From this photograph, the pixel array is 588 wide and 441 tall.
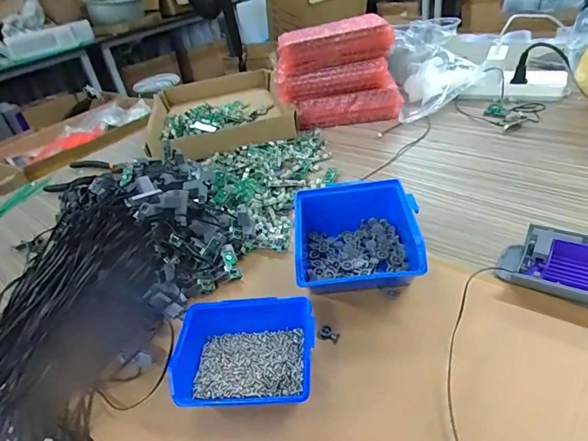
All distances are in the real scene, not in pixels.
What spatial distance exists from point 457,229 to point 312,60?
1.387ft

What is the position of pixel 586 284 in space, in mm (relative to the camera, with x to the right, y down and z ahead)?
(262, 57, 364)

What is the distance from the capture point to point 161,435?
310mm

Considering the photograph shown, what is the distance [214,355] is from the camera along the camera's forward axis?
1.147ft

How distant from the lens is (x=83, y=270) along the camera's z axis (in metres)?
0.424

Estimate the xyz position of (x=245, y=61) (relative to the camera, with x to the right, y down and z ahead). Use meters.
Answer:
(-0.327, -1.057, 2.708)

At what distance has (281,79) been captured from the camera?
0.743 meters

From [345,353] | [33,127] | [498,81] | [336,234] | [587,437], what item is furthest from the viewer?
[33,127]

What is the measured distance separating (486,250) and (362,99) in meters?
0.423

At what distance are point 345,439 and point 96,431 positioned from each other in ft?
0.651

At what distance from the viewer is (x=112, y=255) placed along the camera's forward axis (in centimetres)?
42.7

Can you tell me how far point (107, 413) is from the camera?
0.335m

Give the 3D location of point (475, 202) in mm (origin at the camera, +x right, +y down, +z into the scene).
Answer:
(231, -23, 517)

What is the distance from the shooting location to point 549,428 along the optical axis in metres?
0.276

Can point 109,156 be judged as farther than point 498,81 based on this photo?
Yes

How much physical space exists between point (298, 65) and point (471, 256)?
489mm

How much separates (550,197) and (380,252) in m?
0.240

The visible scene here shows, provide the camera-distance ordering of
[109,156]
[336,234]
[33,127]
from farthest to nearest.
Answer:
[33,127]
[109,156]
[336,234]

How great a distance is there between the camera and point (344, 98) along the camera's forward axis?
2.496ft

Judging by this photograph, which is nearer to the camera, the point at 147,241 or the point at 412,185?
the point at 147,241

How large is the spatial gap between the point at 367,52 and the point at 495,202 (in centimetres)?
36.5

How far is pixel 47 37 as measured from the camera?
7.330 feet

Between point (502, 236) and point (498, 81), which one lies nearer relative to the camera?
point (502, 236)
